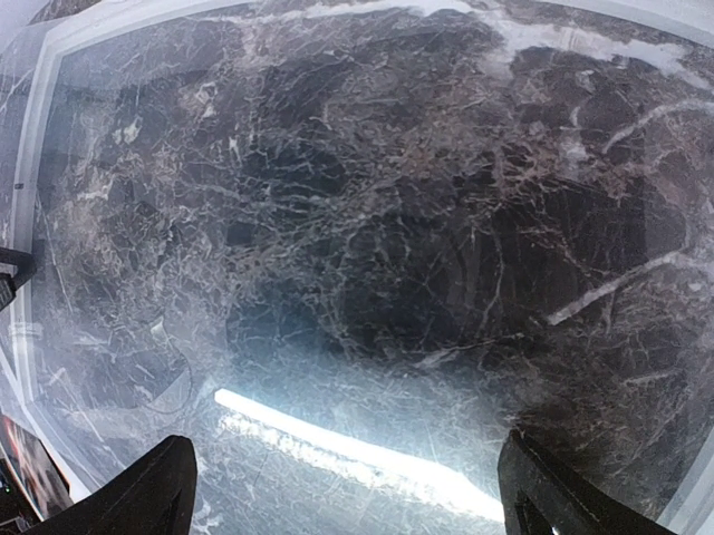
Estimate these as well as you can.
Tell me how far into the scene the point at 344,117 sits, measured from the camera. It's roughly 11.2 centimetres from the lens.
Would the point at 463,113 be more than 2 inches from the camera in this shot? yes
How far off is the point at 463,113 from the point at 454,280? Approximately 4.7 centimetres.
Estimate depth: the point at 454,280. The camera is 10.2 centimetres from the point at 454,280.
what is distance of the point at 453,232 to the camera I'd say 10.1 centimetres.
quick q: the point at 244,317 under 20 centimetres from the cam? yes
